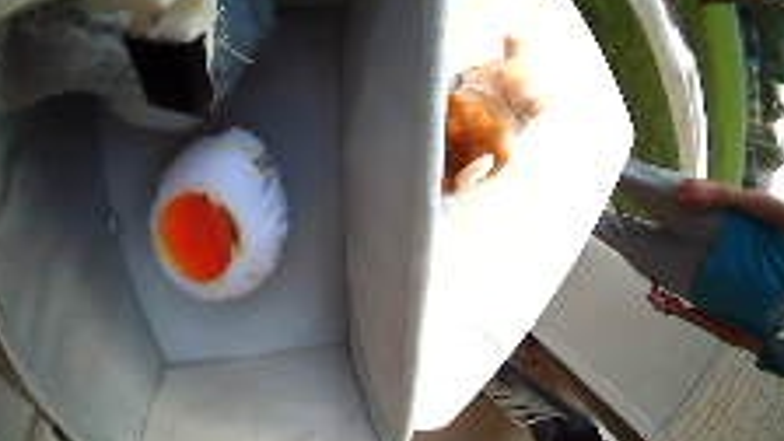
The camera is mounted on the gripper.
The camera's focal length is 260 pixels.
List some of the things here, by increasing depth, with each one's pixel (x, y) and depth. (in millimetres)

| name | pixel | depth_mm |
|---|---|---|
| white and orange ball | [218, 215] | 139 |
| brown plush toy | [491, 103] | 193 |

